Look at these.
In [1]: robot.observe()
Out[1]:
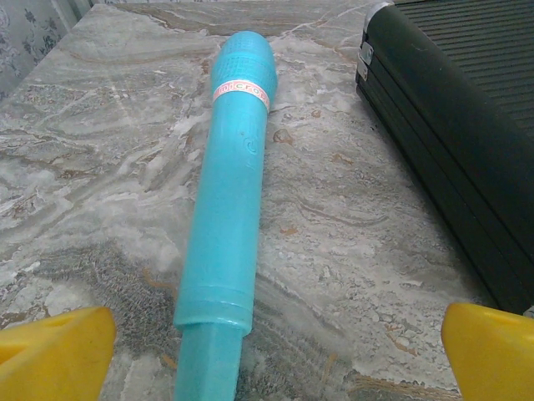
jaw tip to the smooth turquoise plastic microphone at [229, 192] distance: 8 centimeters
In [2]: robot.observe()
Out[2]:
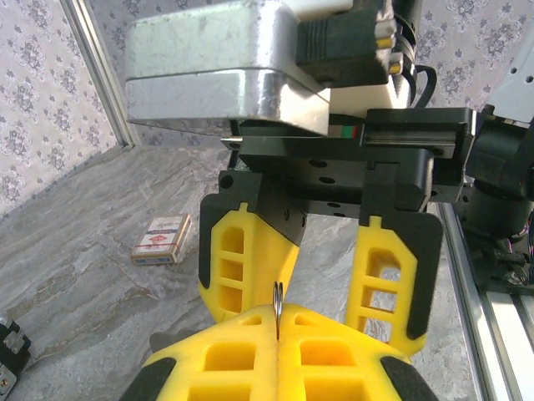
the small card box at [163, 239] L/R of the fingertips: left
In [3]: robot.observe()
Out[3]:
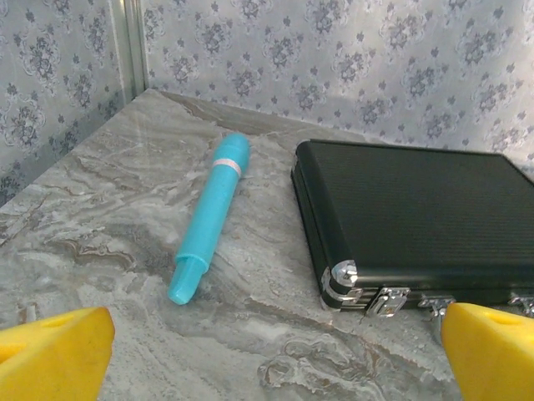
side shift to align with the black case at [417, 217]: right 14 centimeters
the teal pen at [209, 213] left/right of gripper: left
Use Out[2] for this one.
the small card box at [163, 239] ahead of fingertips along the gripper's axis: 31 centimeters
